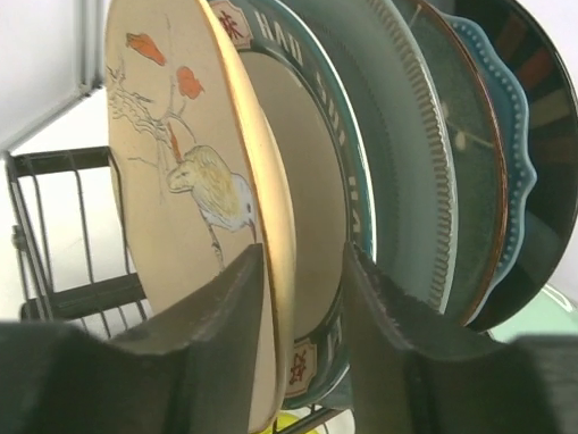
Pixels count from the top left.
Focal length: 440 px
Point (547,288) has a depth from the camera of 27.1 in.
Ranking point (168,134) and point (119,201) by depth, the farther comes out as point (119,201).
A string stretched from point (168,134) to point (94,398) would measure 6.9 in.
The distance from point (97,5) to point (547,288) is 32.3 in.
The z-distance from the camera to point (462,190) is 7.2 in.
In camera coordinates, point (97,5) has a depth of 25.9 in.
